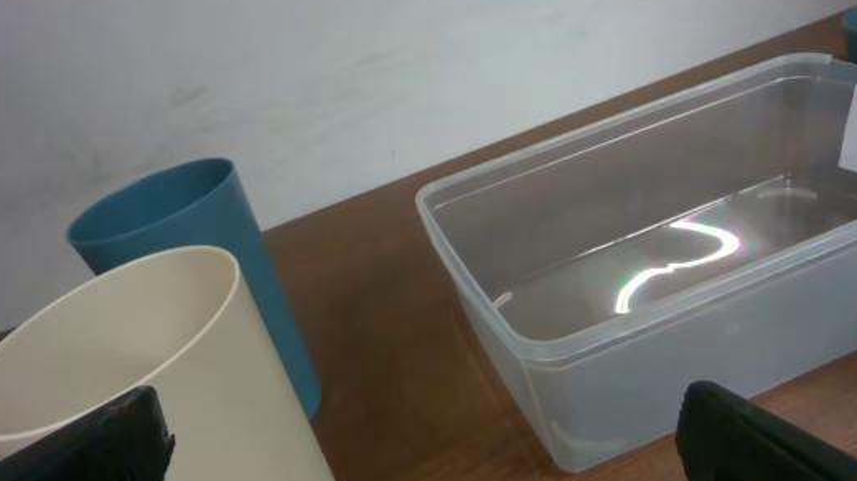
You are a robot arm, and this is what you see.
<question>Going 51 cm along the direction the fingers point: short of the container at (707,241) still?</question>
<answer>no</answer>
<question>For the next grasp on the container at (707,241), shift left or shift right?</question>
<answer>right</answer>
